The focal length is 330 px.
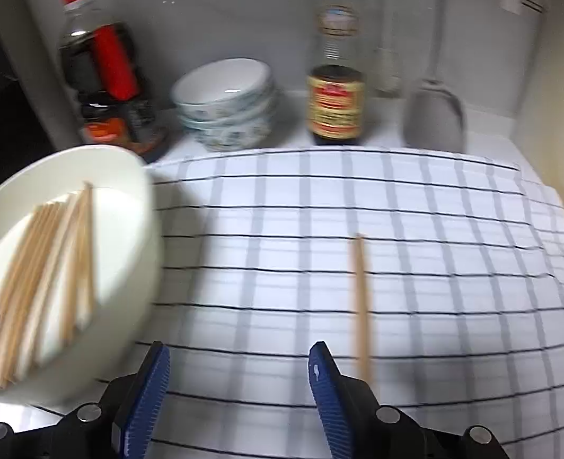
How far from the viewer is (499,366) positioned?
0.709ft

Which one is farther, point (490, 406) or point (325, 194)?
point (325, 194)

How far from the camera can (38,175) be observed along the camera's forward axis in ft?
1.039

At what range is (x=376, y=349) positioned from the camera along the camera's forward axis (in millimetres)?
235

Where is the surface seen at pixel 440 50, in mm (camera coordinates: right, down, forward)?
(230, -259, 373)

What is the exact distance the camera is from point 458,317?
0.250 meters

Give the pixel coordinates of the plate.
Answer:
[110, 164]

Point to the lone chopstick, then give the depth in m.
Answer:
(362, 307), 0.259 m

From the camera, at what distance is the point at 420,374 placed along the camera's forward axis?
219 millimetres

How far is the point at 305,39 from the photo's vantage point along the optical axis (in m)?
0.385

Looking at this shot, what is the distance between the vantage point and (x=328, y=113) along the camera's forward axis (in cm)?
36.6

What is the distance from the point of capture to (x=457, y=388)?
20.9 centimetres

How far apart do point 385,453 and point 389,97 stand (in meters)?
0.462

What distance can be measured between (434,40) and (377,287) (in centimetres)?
35.2

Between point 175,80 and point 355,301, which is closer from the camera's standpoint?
point 355,301

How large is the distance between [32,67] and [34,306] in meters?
0.343

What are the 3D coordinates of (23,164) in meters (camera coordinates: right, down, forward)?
(-0.412, -0.126, 0.403)

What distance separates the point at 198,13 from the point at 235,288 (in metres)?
0.353

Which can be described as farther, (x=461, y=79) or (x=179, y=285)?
(x=461, y=79)
